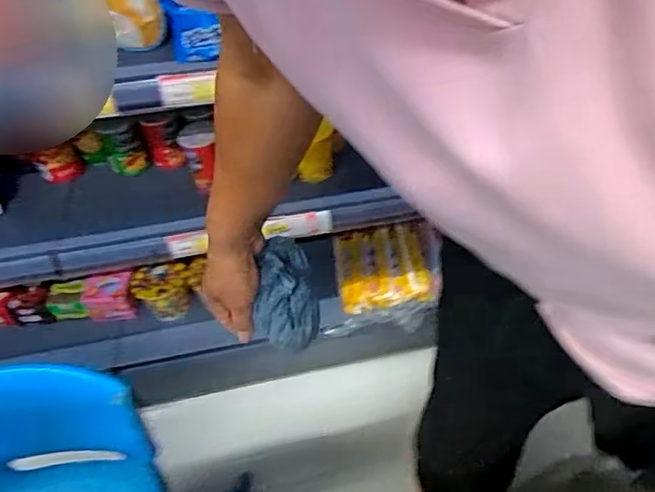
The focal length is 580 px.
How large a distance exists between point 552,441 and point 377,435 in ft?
1.271

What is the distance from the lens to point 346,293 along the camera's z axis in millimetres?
1195

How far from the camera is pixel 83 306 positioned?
122.6 centimetres

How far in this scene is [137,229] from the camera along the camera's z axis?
46.20 inches

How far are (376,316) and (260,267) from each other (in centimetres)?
57.5

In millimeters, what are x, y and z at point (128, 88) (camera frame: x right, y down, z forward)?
(-254, -211, 793)

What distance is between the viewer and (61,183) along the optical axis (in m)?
1.049

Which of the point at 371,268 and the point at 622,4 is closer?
the point at 622,4

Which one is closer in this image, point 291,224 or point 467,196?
point 467,196

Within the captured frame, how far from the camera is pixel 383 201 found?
3.362ft

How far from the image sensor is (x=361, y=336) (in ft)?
3.901

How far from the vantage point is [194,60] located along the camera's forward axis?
769 mm

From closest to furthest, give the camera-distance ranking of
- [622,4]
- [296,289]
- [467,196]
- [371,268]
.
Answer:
1. [622,4]
2. [467,196]
3. [296,289]
4. [371,268]

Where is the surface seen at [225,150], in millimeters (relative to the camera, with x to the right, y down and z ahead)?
(-87, -87, 529)

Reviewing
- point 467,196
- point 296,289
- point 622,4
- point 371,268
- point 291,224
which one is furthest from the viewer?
point 371,268

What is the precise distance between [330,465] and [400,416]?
199 millimetres

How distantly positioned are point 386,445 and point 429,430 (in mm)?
463

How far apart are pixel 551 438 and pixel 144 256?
0.841 meters

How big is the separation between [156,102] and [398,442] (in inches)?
35.89

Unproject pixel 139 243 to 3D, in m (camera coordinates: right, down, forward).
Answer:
(-0.338, -0.012, 1.160)

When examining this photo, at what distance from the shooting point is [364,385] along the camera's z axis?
132.9 centimetres

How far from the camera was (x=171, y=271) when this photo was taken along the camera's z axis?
1.224 meters
